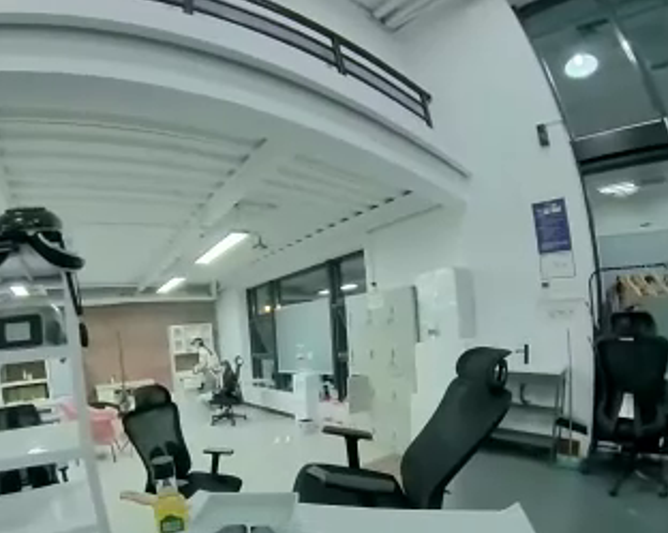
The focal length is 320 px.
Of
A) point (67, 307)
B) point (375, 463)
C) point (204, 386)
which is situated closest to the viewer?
point (67, 307)

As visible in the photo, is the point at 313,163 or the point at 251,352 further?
the point at 251,352

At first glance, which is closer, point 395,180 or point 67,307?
point 67,307

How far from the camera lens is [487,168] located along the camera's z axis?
3.298 meters

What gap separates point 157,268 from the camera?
4.563m

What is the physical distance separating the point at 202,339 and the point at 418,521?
17.616 feet

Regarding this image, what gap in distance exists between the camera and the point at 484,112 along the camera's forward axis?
3.355 metres

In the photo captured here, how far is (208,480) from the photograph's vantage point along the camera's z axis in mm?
1718

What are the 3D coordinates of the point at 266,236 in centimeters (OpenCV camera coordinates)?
(-94.3, -44.9, 470.1)

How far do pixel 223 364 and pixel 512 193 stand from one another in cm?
454.1

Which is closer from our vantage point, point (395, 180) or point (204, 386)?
point (395, 180)

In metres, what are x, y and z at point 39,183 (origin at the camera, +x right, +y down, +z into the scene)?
(-2.352, -0.895, 2.114)

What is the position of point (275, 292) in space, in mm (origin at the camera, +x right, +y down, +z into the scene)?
(-997, 420, 5568)

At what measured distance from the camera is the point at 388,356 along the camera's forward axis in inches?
131.19

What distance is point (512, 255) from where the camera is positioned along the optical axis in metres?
3.016

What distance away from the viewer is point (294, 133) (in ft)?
6.815

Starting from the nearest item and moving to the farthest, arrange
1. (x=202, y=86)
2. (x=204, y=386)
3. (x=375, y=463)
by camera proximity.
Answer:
(x=202, y=86) → (x=375, y=463) → (x=204, y=386)

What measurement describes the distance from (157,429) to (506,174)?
3.697 meters

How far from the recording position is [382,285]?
13.107 ft

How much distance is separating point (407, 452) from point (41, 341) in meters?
1.737

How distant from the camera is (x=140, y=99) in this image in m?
1.461

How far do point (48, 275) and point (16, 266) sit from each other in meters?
0.253

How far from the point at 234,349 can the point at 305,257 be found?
77.85 inches
